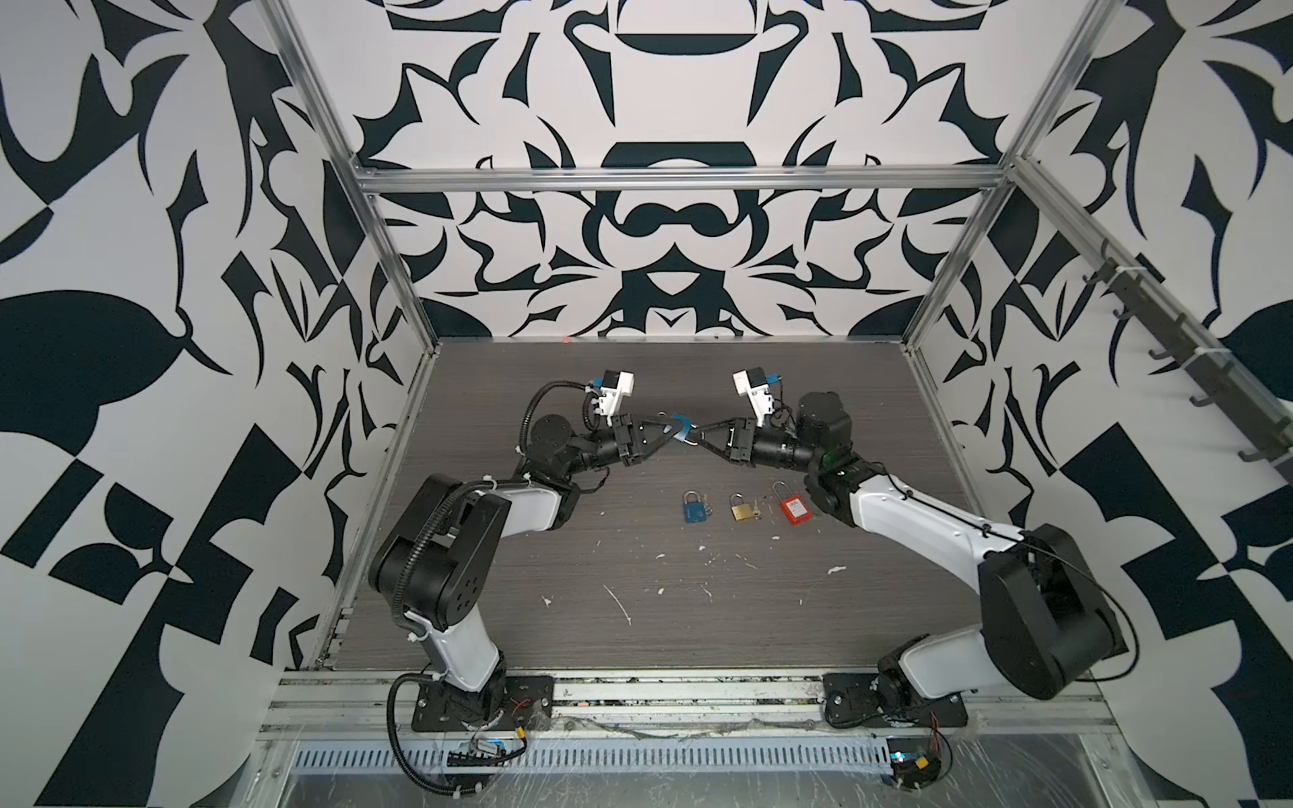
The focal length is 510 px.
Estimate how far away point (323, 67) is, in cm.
82.2
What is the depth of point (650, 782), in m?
0.699
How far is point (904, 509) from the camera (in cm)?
56.8
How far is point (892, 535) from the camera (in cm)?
59.1
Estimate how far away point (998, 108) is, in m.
0.879
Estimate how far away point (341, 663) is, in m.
0.800
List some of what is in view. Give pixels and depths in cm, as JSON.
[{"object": "blue padlock", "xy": [695, 511], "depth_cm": 95.0}, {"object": "brass padlock", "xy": [741, 510], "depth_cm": 96.5}, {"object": "red safety padlock", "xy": [794, 514], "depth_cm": 93.6}, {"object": "aluminium base rail", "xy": [605, 701], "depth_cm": 76.6}, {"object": "white cable duct", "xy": [805, 753], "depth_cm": 72.3}]
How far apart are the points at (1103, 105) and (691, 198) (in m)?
0.651
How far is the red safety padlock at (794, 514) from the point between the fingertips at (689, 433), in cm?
30.3
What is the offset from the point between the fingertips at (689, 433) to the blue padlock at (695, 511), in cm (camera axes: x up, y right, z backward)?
-15.8, 2.5, -16.9
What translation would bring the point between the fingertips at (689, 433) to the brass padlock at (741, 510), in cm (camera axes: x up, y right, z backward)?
-15.9, 11.1, -18.3
